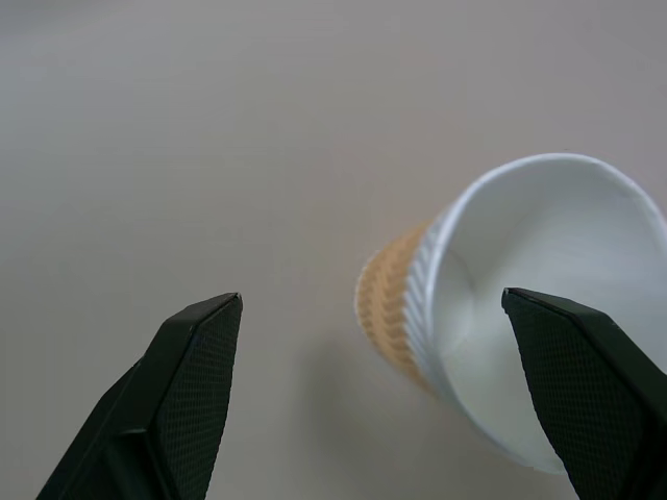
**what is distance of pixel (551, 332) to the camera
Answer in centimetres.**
8.1 centimetres

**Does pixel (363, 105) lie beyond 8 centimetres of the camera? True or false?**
True

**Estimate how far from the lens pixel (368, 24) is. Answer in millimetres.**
190 millimetres

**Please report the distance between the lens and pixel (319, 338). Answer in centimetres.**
16.6 centimetres

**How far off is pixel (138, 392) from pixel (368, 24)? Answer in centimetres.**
18.7 centimetres

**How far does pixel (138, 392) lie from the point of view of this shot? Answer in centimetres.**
6.2 centimetres

